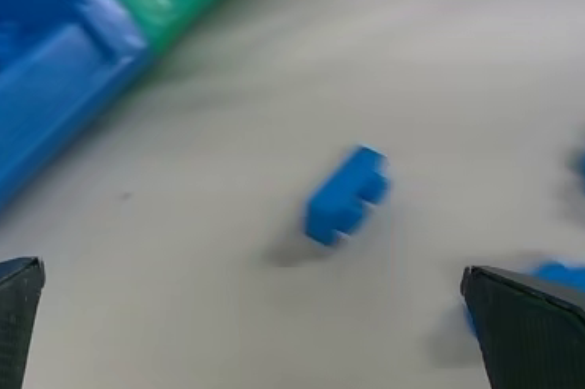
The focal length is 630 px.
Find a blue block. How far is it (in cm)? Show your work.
Location: (334, 211)
Endpoints: (310, 237), (383, 161)
Apparent size = √((383 − 310)² + (237 − 161)²) = 105 px
Real size ≈ 3.4 cm
Distance from the camera = focal length × real size ÷ apparent size = 630 × 3.4 ÷ 105 = 20.4 cm
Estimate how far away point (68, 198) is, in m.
0.222
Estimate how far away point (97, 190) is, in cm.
22.4
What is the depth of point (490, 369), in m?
0.095
